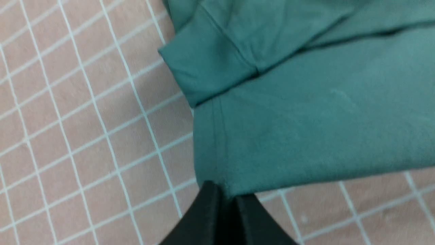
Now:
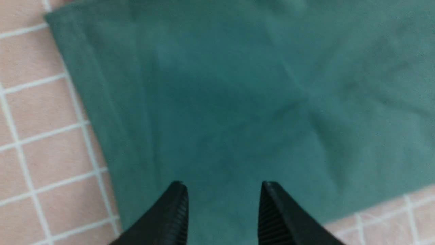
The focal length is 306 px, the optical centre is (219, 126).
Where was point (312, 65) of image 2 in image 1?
out of view
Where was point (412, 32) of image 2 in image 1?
out of view
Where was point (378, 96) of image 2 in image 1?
out of view
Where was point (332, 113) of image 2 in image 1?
out of view
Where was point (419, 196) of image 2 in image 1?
out of view
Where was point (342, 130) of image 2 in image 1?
out of view
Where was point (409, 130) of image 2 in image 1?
out of view
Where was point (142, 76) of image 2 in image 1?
out of view
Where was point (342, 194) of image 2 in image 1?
out of view
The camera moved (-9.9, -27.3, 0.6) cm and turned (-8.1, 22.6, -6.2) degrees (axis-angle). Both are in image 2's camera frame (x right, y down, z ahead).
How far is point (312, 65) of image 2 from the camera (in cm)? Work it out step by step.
Match in image 1: out of view, so can't triangulate
Depth by eye ≈ 24.4 cm
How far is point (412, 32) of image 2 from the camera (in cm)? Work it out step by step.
Match in image 1: out of view, so can't triangulate
Depth by eye ≈ 24.9 cm
